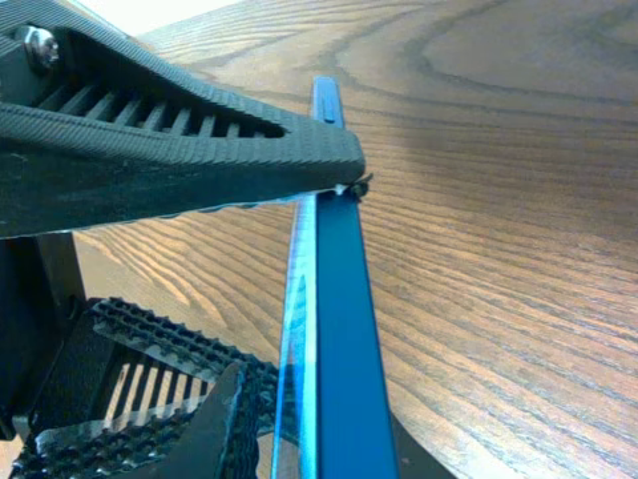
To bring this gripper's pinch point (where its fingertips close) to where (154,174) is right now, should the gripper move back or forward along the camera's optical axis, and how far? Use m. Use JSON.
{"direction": "back", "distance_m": 0.035}

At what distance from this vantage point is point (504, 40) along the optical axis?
0.286 metres

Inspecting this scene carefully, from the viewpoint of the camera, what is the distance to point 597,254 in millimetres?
224

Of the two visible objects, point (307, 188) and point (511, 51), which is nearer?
point (307, 188)

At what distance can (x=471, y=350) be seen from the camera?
9.65 inches

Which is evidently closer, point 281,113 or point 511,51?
point 281,113

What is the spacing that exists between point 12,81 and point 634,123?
267 mm

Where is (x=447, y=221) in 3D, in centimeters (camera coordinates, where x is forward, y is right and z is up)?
(27.5, 7.8, 1.1)

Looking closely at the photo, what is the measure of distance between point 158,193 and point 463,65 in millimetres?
287

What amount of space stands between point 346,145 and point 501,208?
0.202 m

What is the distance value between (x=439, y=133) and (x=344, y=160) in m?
0.238

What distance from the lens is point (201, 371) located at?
13.0cm

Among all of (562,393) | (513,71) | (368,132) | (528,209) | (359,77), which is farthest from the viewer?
(359,77)

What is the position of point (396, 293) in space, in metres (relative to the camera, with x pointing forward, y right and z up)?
(0.281, 0.048, -0.034)

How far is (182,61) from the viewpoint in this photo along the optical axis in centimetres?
55.7

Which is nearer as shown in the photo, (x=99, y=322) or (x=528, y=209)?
(x=99, y=322)

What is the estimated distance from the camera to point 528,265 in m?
0.240

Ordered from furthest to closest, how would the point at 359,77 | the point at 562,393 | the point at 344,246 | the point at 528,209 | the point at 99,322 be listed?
the point at 359,77, the point at 528,209, the point at 562,393, the point at 99,322, the point at 344,246

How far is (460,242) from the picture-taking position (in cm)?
26.6

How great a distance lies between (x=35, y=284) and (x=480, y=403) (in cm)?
21.7

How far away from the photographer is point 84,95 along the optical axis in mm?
81

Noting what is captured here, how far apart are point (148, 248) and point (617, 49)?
43.9cm

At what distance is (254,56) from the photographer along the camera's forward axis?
1.490 feet

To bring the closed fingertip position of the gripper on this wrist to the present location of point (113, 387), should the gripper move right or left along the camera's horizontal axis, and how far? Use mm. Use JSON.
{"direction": "left", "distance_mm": 52}

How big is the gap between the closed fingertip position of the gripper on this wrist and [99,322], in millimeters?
76

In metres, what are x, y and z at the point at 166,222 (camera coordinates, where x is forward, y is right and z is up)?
(0.471, -0.172, 0.019)

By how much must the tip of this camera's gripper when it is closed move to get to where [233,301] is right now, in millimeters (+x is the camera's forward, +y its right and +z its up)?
(275, -64, -19)
